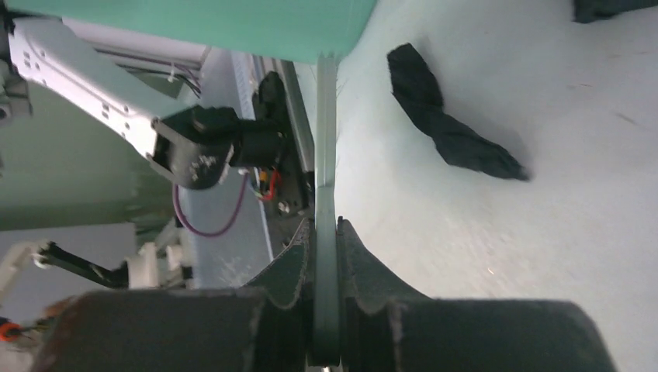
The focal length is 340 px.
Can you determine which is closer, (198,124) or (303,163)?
(198,124)

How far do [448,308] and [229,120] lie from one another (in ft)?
1.218

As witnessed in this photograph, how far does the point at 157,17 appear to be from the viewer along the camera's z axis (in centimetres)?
23.9

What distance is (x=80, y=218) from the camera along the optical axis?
5.731 ft

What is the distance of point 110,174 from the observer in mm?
1609

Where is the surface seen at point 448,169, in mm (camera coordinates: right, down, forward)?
(91, -13, 262)

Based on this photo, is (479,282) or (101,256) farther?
(101,256)

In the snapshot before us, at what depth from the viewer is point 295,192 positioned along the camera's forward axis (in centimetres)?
41.8

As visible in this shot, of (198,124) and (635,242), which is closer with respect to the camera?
(635,242)

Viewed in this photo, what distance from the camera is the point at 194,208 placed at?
760 millimetres

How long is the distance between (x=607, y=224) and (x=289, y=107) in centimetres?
34.4

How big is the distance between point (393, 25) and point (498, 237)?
0.204m

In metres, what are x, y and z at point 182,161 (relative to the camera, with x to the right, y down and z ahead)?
(-0.158, -0.026, 0.353)

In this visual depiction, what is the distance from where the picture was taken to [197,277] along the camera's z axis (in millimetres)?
743

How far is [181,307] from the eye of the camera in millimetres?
33

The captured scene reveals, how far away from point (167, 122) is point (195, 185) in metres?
0.073

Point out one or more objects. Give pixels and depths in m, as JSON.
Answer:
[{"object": "black scrap", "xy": [446, 128], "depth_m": 0.245}]

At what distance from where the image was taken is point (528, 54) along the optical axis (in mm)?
215
